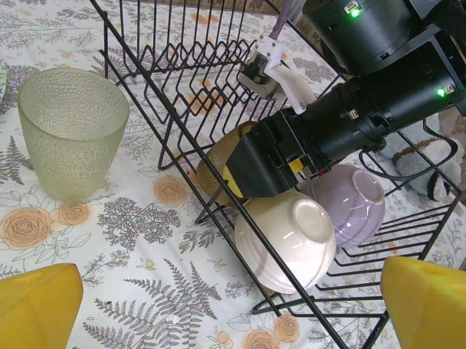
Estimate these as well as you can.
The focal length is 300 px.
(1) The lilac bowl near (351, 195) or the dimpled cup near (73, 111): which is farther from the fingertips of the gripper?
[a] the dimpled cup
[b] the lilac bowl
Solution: b
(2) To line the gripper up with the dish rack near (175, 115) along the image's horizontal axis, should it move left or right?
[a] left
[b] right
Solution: a
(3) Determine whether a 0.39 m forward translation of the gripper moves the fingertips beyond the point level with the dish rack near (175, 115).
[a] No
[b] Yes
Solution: b
